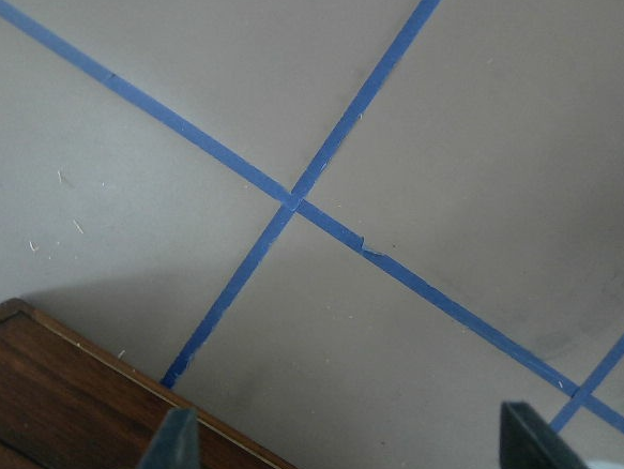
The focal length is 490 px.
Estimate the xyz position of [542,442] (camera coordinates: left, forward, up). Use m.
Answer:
(-0.056, 0.120, -0.050)

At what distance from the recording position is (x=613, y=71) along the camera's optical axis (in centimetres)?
31.0

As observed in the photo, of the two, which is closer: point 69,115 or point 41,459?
point 41,459

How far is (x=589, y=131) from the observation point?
0.317 metres

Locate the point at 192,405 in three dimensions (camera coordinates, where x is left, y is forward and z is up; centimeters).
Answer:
(8.4, 34.9, -12.0)

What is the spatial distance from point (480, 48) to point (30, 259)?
326mm

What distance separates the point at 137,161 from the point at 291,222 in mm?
108

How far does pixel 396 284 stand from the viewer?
33.6 centimetres

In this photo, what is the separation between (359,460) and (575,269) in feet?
0.663

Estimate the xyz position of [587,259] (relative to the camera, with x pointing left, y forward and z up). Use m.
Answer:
(-0.185, 0.332, -0.017)

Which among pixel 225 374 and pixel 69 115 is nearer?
pixel 69 115

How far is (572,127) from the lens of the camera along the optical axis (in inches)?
12.48

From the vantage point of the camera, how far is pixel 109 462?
0.255 meters

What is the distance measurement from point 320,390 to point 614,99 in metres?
0.274

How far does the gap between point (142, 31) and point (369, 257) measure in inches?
8.08

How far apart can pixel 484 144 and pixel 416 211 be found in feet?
0.200

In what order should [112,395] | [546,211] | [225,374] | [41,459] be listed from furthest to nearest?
[225,374]
[546,211]
[112,395]
[41,459]

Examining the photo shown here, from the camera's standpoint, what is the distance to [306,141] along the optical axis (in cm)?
32.0

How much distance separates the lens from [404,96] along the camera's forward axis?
1.033ft

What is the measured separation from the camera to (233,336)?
344 millimetres

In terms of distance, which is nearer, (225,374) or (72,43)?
(72,43)

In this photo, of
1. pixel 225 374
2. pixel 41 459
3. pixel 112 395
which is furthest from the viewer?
pixel 225 374

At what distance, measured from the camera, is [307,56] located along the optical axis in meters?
0.311
